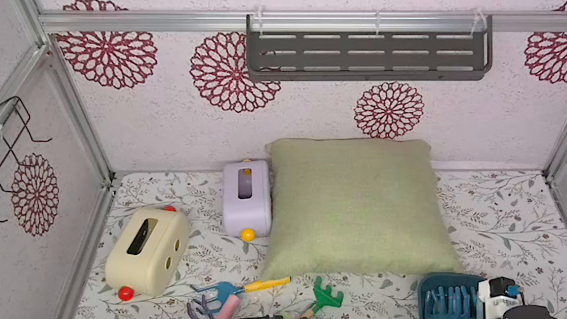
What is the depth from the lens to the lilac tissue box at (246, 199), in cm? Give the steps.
Actual size ≈ 10.8 cm
Edge pixels: (223, 199), (270, 199)
Size in the image = 270 - 223 = 47 px
Focal length ≈ 470 px
Distance = focal length · actual size / size in the image = 470 · 10.8 / 47 = 108.0 cm
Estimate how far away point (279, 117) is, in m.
1.160
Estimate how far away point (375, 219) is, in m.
0.987
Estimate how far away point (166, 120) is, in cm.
115.7
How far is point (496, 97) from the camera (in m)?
1.128
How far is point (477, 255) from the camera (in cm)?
108.4
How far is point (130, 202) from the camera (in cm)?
118.3
